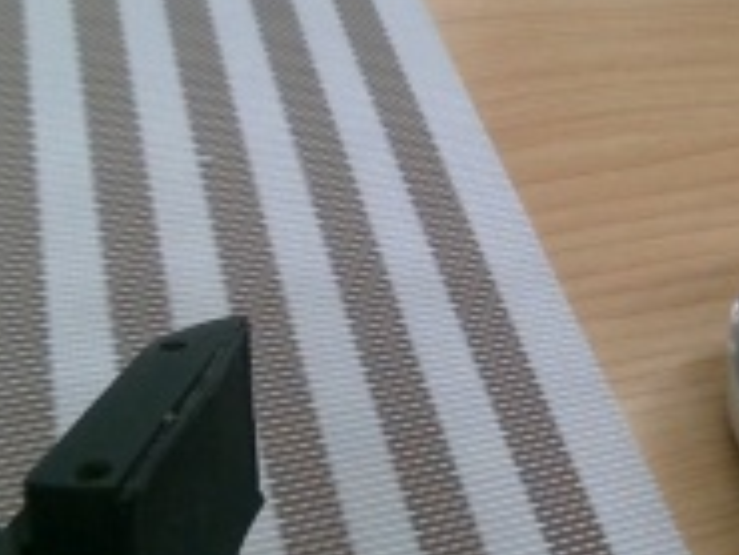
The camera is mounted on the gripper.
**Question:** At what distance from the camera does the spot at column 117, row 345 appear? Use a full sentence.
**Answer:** Seen from the camera, the spot at column 117, row 345 lies at a depth of 170 millimeters.

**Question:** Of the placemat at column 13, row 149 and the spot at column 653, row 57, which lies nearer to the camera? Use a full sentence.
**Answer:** For the placemat at column 13, row 149 versus the spot at column 653, row 57, closer to the camera is the placemat at column 13, row 149.

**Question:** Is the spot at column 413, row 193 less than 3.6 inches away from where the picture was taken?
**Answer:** no

